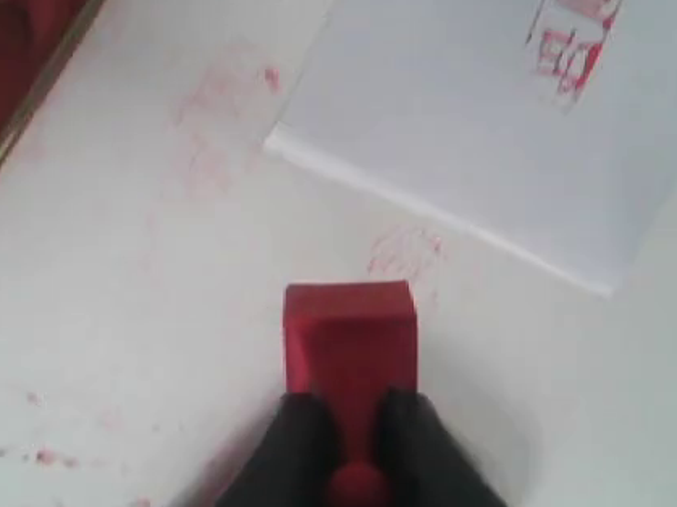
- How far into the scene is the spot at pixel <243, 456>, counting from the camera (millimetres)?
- I'd estimate 201 mm.
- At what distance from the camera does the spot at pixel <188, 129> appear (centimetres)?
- The camera is 17.4 cm from the spot at pixel <188, 129>.
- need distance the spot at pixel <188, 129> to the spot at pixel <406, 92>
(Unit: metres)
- Close to 0.051 m.
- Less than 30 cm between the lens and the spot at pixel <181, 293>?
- Yes.
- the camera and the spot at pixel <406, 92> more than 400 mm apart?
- No.
